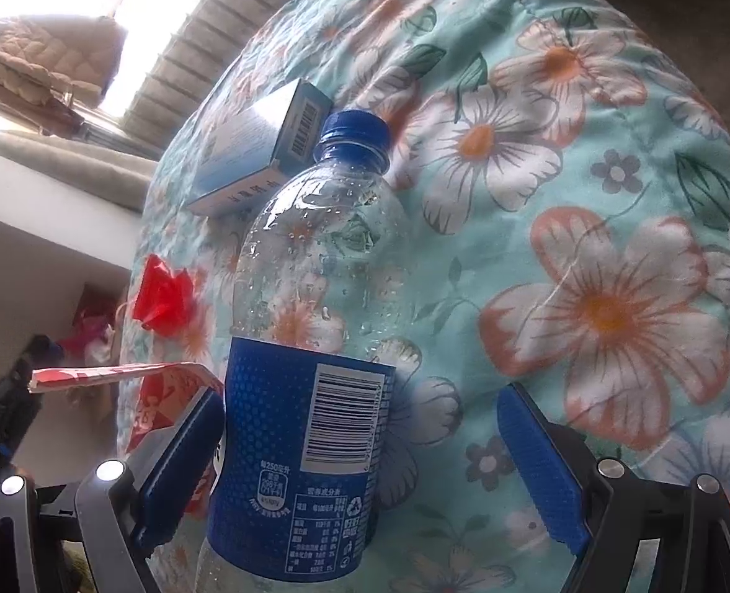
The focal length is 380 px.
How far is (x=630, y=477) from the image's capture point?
63 millimetres

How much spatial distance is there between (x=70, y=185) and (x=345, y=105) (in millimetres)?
1507

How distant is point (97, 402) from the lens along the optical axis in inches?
48.08

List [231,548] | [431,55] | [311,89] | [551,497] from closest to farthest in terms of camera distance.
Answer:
1. [551,497]
2. [231,548]
3. [431,55]
4. [311,89]

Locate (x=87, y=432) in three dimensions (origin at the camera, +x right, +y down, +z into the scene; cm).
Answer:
(-124.3, 61.3, 131.0)

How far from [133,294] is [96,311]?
103.4 centimetres

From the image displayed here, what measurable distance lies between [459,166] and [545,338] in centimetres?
7.9

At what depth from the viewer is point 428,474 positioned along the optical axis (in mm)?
128

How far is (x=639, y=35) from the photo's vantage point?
0.364 ft

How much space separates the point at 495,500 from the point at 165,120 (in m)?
2.723

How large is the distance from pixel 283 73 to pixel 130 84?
2.368m

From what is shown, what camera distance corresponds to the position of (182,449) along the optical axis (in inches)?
3.38

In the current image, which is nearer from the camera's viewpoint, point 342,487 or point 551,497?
point 551,497

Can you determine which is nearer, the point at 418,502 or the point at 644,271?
the point at 644,271

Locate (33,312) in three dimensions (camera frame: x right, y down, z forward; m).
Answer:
(-1.347, 0.069, 1.129)

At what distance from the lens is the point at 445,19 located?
0.171 metres

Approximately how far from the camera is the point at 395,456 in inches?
5.44

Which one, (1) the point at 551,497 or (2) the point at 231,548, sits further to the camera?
(2) the point at 231,548

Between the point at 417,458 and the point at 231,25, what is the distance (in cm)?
240.8

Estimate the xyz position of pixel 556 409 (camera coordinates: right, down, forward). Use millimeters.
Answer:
(59, 35, 104)

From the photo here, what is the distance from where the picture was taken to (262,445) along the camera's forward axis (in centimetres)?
10.3

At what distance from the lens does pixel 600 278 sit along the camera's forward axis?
10.2cm

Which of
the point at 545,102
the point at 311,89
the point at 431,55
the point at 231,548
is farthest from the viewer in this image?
the point at 311,89
